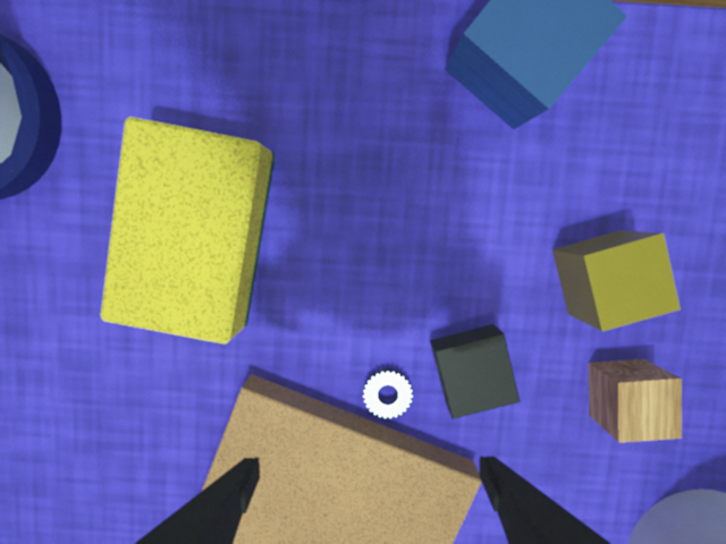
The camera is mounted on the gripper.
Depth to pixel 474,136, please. Approximately 248 millimetres.
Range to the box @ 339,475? Approximately 249 millimetres.
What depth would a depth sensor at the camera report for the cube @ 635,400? Approximately 233 millimetres.
